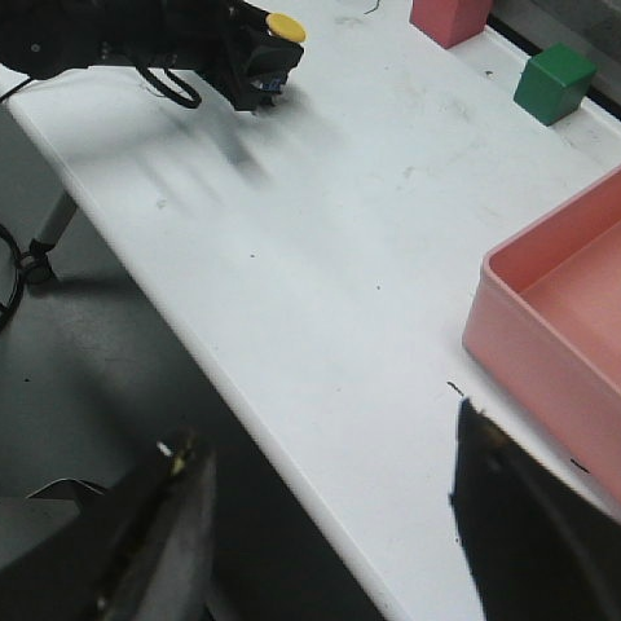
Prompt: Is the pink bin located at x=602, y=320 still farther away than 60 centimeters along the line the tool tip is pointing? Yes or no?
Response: no

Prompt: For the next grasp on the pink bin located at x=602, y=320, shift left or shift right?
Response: right

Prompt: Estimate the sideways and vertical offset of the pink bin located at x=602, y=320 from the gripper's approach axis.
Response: right 21.6 centimeters, down 12.3 centimeters

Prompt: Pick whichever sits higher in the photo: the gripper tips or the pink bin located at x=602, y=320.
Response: the pink bin located at x=602, y=320

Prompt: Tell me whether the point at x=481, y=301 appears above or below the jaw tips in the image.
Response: above

